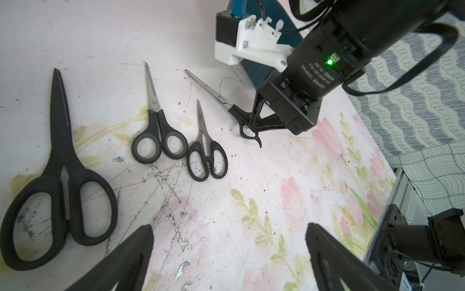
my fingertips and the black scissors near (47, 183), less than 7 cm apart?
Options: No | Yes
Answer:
No
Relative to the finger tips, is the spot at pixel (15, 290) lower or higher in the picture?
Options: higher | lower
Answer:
lower
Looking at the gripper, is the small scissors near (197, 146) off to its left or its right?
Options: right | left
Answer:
left
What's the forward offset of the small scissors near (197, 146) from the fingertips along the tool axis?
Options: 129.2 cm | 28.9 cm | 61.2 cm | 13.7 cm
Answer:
13.7 cm
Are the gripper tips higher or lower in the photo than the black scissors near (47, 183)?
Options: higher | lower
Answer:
lower
